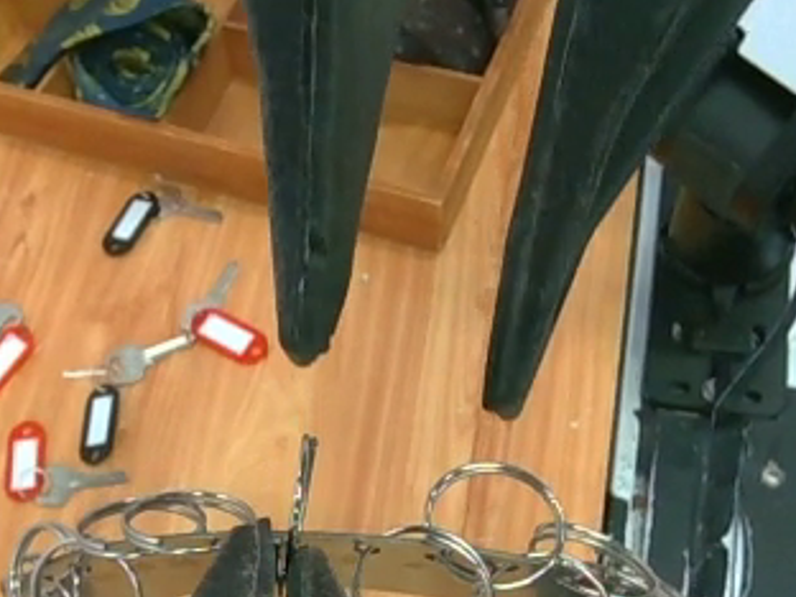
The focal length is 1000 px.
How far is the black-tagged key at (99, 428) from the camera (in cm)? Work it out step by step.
Physical span ≈ 4.4 cm
Opposite edges: (95, 463), (104, 387)
Apparent span = √((104 − 95)² + (463 − 387)²) = 77 px
Depth = focal length × physical span ÷ apparent span = 1000 × 4.4 ÷ 77 = 57.1 cm
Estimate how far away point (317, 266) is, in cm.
12.7
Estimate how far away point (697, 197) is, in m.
0.486
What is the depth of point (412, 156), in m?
0.606
